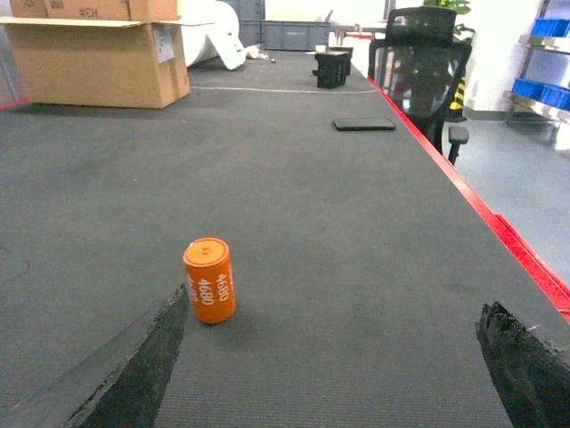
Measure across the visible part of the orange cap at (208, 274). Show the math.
True size ≈ 9.0 cm
Edges: (203, 238), (216, 323)
Size in pixels = √((216 - 203)² + (323 - 238)²) = 86 px
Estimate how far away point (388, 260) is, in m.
0.478
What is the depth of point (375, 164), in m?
0.783
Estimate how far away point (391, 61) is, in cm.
181.4
